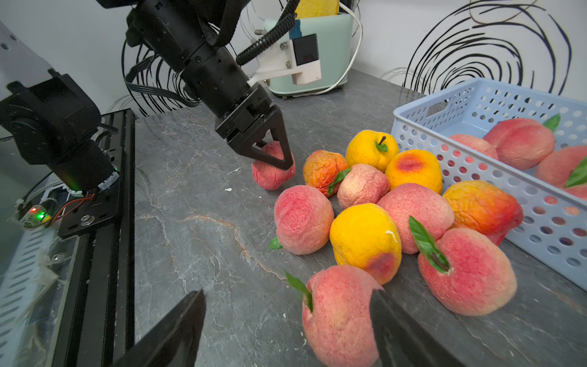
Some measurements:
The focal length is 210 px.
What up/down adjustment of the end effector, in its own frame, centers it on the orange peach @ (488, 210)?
down: 26 mm

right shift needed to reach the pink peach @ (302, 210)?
yep

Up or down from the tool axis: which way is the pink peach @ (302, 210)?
down

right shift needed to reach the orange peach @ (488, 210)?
yep

